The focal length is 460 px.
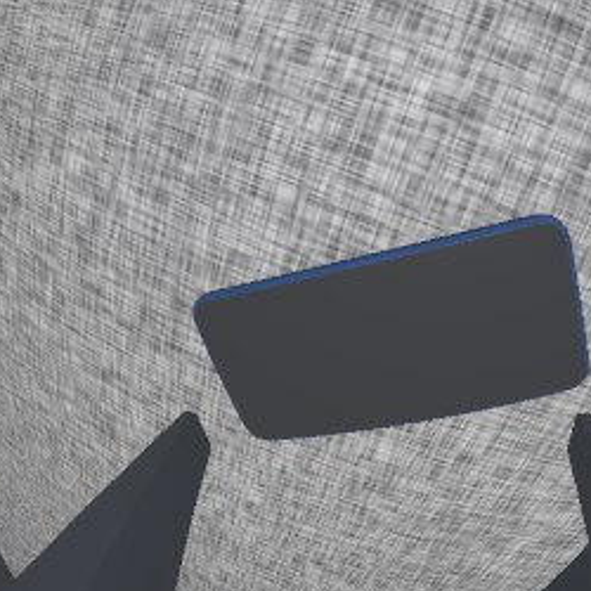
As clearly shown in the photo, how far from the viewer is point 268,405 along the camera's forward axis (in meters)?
0.208

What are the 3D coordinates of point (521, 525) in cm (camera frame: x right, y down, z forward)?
(11.0, 13.0, 20.8)

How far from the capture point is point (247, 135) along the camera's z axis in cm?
17.1

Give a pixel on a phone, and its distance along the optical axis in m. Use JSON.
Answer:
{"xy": [403, 332], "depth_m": 0.173}

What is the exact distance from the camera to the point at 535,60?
0.127m

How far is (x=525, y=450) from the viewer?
0.614 ft

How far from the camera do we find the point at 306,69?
0.507 ft

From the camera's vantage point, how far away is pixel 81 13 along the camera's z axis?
0.177 metres

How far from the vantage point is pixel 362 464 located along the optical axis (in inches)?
8.53

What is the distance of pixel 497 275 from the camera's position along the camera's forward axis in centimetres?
15.2
